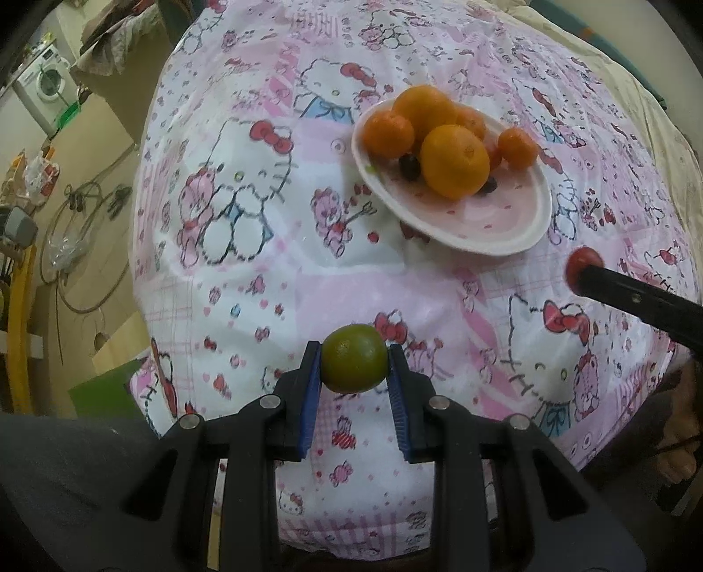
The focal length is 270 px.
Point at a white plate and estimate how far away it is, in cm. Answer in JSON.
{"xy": [506, 221], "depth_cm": 21.4}
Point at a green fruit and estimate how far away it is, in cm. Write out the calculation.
Location: (355, 358)
Edge pixels: (351, 324), (356, 392)
Span in the image = √((356 - 351)² + (392 - 324)²) = 68 px
True span ≈ 2.9 cm
Distance = focal length × true span / span in the image = 270 × 2.9 / 68 = 11.5 cm
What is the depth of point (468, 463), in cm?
5.0
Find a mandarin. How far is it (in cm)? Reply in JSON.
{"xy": [455, 161], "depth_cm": 17.7}
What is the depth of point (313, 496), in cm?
12.7
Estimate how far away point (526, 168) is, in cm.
21.5
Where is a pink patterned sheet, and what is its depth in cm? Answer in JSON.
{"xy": [264, 245], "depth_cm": 17.5}
